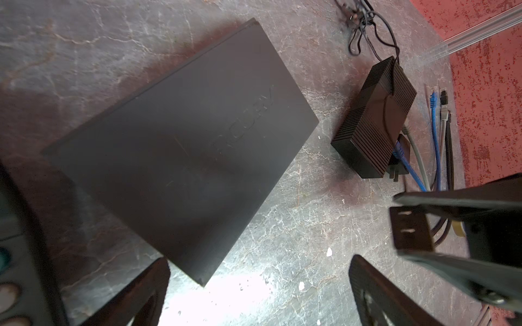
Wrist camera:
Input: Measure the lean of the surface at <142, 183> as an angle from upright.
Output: 89 degrees
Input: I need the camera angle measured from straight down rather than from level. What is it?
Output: 33 degrees
